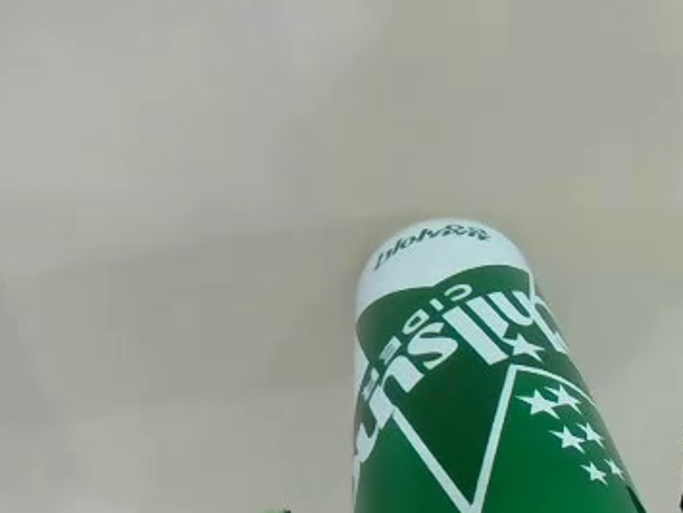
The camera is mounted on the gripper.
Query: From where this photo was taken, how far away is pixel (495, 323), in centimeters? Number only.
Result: 13.2
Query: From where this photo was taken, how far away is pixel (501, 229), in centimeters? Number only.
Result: 19.7
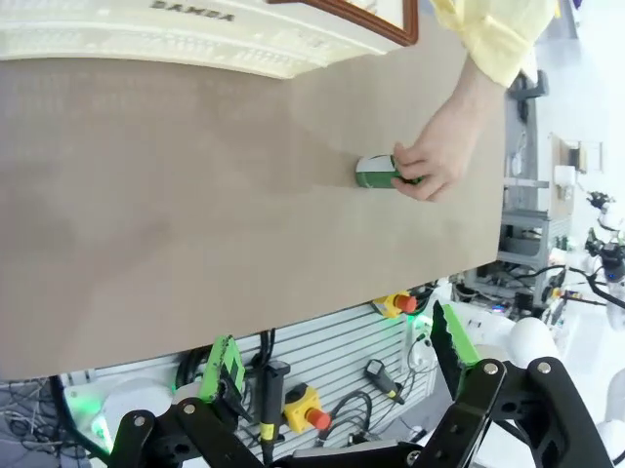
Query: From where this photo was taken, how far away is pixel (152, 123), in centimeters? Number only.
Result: 33.7
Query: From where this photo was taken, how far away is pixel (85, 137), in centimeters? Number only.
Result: 29.2
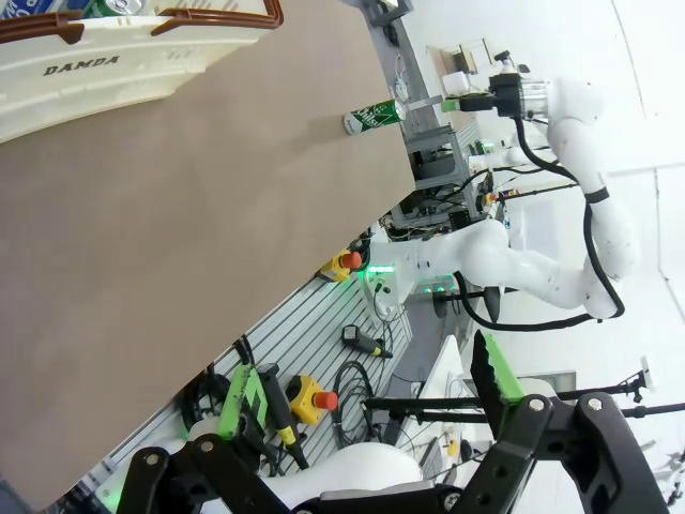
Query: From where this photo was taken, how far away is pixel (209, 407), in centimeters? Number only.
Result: 59.2
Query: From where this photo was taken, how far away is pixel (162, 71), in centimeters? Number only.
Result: 33.3
